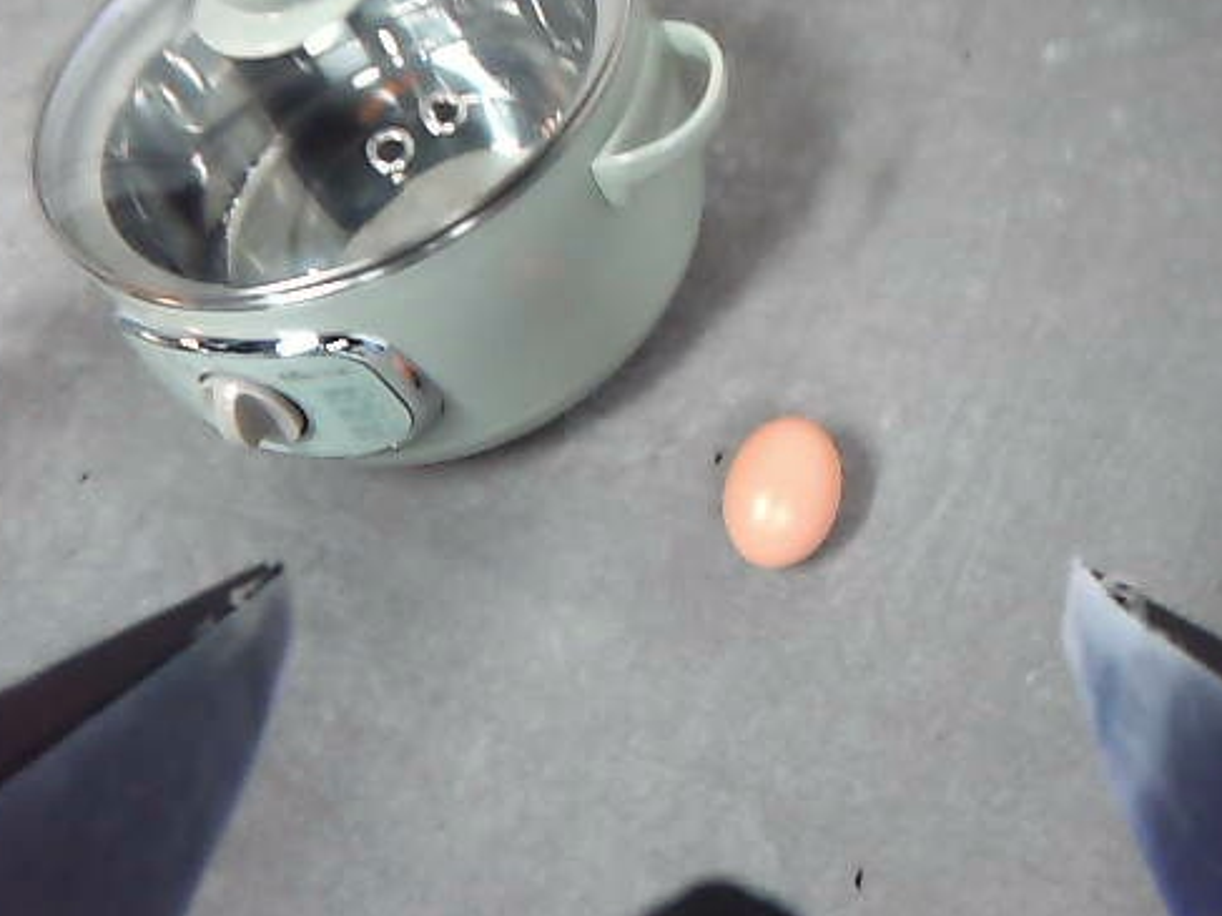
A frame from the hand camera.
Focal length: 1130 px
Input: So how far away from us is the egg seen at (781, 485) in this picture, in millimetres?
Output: It's about 404 mm away.
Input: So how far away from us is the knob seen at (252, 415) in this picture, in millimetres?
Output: It's about 408 mm away.
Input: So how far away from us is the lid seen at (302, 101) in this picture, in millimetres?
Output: It's about 503 mm away.
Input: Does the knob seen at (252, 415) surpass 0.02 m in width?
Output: Yes
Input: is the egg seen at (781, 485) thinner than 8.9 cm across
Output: Yes
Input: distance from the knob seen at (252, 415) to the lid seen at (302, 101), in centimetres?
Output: Roughly 16.7 cm in a straight line.
